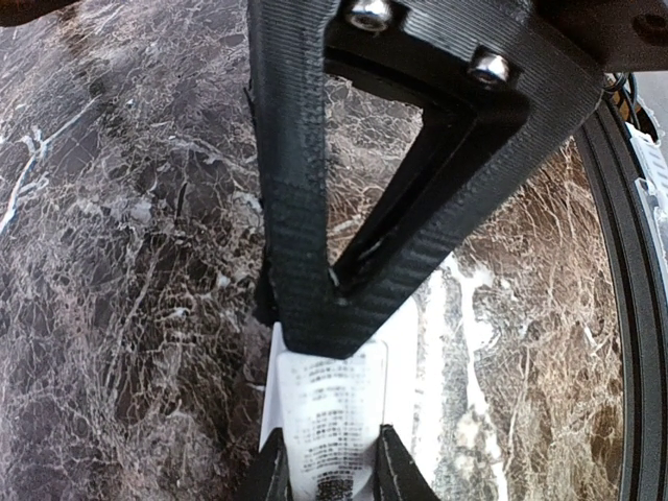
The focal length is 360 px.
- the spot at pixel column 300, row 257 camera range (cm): 6.1
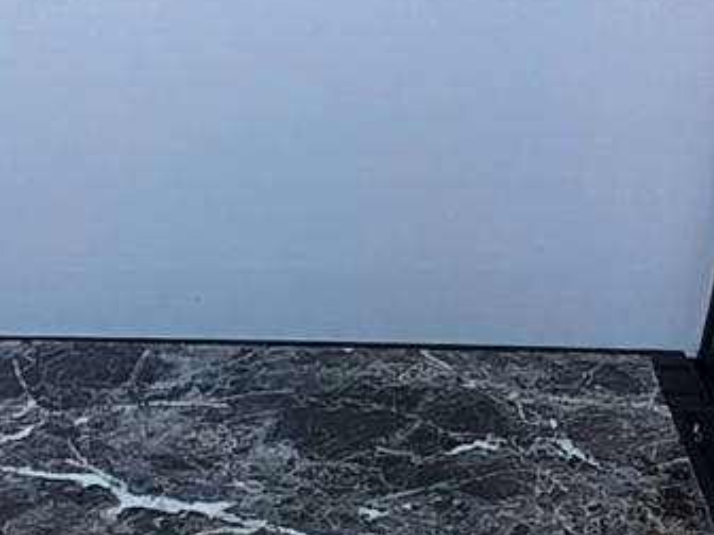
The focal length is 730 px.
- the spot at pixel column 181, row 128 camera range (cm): 44.0
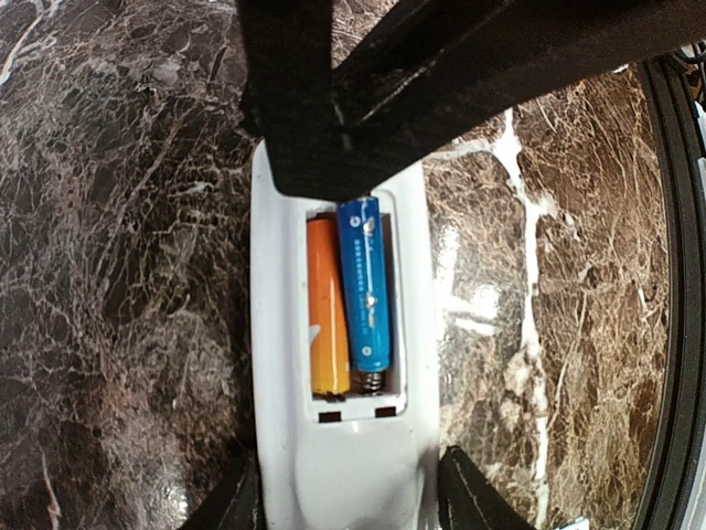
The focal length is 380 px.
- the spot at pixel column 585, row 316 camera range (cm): 12.7
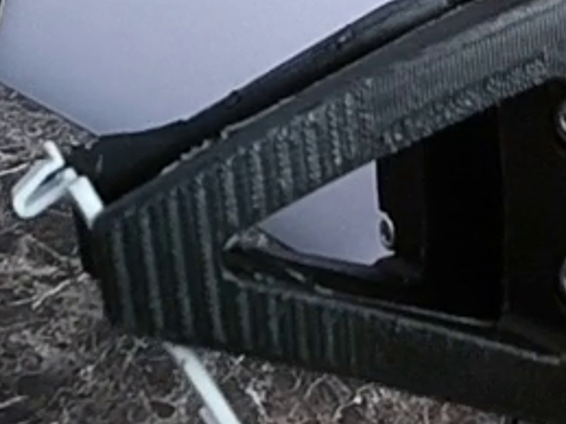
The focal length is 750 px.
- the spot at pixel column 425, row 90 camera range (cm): 9.0
